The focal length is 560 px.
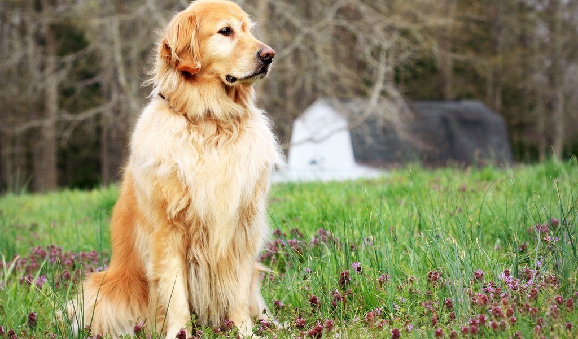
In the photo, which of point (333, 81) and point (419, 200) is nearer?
point (419, 200)

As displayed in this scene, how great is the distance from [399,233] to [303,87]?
12.8m

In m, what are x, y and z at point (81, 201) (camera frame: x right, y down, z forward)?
(-2.90, 0.45, 7.85)

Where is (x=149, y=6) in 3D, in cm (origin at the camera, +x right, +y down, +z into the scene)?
(-277, -323, 1114)

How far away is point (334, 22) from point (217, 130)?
374 inches

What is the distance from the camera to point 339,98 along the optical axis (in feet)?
49.8

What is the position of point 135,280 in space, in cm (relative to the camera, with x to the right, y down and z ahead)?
(-88, 63, 321)

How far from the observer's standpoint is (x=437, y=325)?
7.90ft

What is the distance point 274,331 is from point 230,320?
377mm

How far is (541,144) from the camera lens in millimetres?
28938

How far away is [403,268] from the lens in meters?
3.03

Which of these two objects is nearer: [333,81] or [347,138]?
[333,81]

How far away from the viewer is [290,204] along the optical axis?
5363 mm

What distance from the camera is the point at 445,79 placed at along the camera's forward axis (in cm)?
2719

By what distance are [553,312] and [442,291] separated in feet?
1.76

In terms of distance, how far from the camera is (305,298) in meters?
3.08

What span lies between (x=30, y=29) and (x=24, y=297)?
1434cm

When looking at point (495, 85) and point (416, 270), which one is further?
point (495, 85)

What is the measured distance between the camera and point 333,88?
13312mm

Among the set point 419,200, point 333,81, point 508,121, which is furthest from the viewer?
point 508,121

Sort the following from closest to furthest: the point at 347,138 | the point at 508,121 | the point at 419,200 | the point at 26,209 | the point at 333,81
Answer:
the point at 419,200, the point at 26,209, the point at 333,81, the point at 347,138, the point at 508,121

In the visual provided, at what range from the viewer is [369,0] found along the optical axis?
14211 millimetres

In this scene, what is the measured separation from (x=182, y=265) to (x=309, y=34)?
982cm
